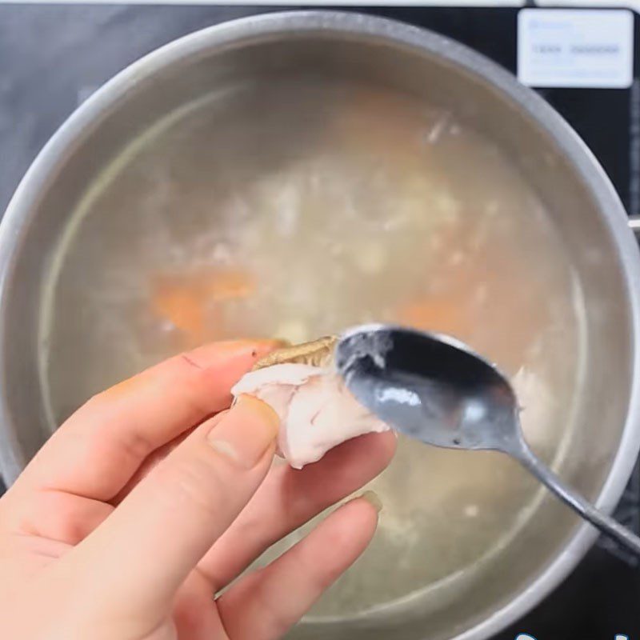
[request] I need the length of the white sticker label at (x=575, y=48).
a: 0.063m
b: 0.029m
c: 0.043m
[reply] c
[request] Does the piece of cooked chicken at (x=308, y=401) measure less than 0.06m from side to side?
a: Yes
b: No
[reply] a
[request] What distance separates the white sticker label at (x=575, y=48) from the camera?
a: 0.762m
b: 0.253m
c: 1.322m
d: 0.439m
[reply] d
